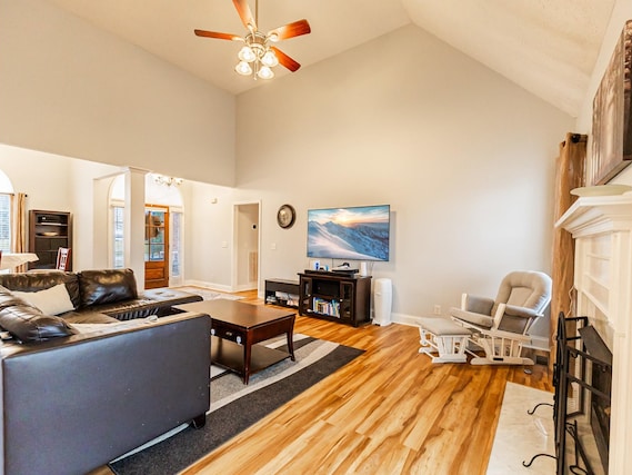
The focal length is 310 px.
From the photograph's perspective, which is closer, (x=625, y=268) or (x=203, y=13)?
(x=625, y=268)

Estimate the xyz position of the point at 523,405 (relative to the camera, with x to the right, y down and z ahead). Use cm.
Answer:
(157, 127, 237)

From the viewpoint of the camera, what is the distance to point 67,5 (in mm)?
4114

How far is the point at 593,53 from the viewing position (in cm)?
216

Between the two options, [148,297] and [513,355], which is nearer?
[513,355]

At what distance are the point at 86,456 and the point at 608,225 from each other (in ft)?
8.65

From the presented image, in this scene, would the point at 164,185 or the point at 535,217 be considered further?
the point at 164,185

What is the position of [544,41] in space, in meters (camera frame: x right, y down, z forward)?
(1.73, -1.48, 2.38)

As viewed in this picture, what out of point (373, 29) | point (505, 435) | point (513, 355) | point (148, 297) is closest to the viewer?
point (505, 435)

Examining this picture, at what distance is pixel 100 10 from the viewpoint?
4.21 metres

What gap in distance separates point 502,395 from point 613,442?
1.45m

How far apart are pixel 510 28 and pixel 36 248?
8.73 meters

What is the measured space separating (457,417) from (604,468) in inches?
35.8

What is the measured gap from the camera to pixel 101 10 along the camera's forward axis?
13.8 feet

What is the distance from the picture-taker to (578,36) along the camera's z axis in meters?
2.09

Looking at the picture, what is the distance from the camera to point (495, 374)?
115 inches

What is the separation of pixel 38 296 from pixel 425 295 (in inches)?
176

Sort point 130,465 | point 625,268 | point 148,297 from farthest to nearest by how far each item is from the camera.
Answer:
point 148,297 > point 130,465 > point 625,268

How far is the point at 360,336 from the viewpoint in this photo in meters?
3.97

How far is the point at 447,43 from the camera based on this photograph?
412 centimetres

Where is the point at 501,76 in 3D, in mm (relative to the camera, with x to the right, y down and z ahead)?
(2233, -1943, 3766)

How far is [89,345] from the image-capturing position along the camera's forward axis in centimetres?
150

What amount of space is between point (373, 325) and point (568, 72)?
3.47 metres
